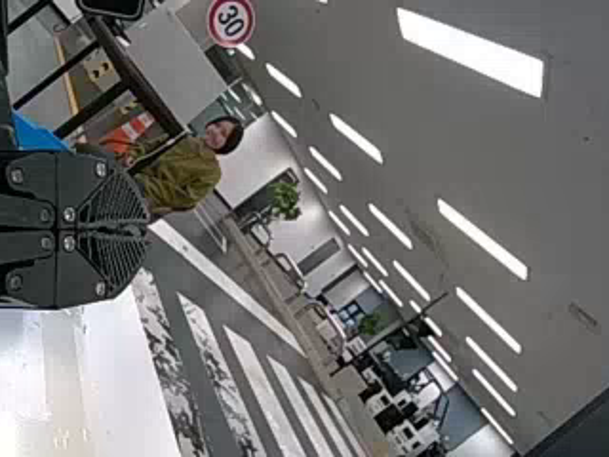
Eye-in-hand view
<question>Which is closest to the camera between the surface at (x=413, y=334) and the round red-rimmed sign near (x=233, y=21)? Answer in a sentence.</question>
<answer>The round red-rimmed sign near (x=233, y=21) sits closer.</answer>
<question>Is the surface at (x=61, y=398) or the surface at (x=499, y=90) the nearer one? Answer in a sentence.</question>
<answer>The closer one is the surface at (x=61, y=398).</answer>
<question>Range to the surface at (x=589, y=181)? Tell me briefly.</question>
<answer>About 8.9 feet from the camera.</answer>
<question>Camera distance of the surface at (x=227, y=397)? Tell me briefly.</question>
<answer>9.4 feet or so.</answer>
